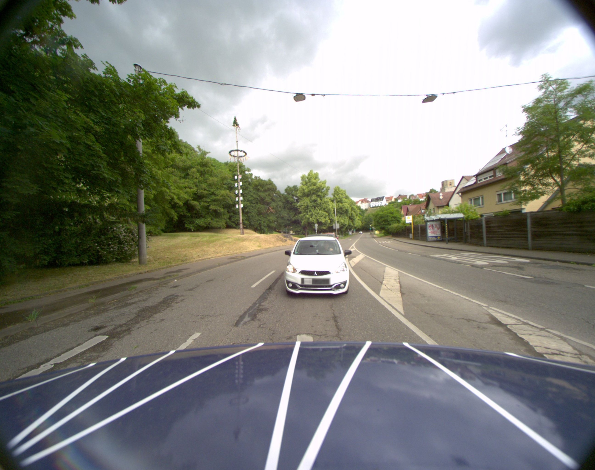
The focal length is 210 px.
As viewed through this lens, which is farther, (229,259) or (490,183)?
(490,183)

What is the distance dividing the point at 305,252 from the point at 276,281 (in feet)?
5.05

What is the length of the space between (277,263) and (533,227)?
1393cm

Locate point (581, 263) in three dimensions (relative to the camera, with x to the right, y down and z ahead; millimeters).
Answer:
(10712, 993, 7926)

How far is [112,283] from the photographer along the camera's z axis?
24.8ft

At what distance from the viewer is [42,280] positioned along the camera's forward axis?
762 cm

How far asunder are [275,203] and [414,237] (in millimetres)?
39674

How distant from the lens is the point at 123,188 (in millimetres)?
6834

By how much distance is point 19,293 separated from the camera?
20.6ft

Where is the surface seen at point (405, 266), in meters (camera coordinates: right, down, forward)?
(5.08, 1.40, 9.89)

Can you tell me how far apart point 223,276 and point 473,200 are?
35.4 m

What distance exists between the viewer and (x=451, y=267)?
9.44 metres

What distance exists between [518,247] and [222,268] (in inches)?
658

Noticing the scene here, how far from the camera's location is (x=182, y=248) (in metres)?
16.7

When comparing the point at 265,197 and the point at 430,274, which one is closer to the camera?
the point at 430,274

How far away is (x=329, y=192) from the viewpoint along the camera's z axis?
1772 inches

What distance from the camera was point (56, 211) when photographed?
6395 mm

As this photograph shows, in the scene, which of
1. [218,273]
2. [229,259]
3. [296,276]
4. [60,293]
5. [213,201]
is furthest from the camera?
[213,201]

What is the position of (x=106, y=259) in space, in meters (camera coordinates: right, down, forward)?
(-8.90, 1.03, 9.69)

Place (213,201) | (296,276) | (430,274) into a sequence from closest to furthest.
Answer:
(296,276) → (430,274) → (213,201)

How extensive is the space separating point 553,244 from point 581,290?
714cm

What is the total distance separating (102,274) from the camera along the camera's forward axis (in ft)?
28.4

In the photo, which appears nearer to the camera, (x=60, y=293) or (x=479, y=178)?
(x=60, y=293)
